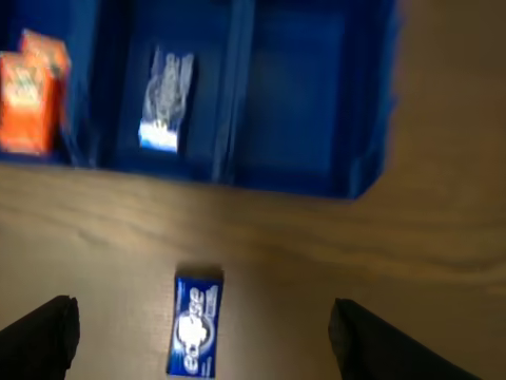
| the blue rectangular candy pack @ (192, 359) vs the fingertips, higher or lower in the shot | Lower |
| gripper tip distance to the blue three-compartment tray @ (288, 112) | 22.8 centimeters |
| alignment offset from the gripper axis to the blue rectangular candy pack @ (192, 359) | Left by 1.4 centimeters and down by 15.7 centimeters |
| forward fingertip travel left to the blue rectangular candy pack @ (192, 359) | 9.4 centimeters |
